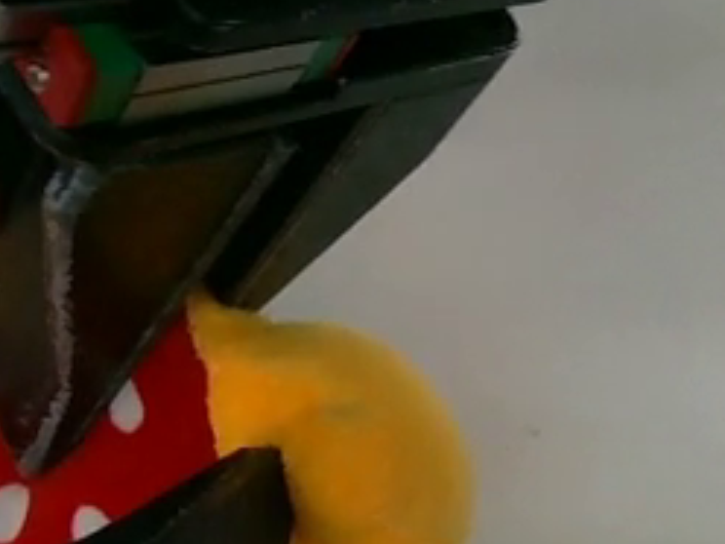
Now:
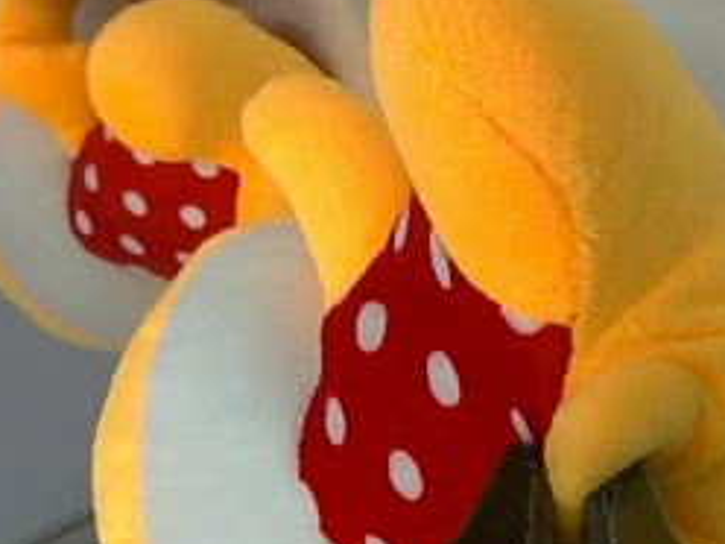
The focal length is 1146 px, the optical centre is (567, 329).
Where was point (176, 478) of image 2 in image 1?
out of view
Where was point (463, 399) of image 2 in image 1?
moved
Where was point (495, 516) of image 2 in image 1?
on the gripper
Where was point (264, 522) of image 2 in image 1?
out of view
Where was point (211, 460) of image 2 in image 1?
out of view
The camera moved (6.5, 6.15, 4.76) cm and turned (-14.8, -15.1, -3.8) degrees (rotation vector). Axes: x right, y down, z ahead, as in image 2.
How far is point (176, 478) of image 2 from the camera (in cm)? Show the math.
Same point in image 1: out of view, so can't triangulate
Estimated depth ≈ 19.7 cm
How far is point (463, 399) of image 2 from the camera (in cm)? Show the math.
Same point in image 1: it moved, so can't triangulate
Estimated depth ≈ 15.2 cm
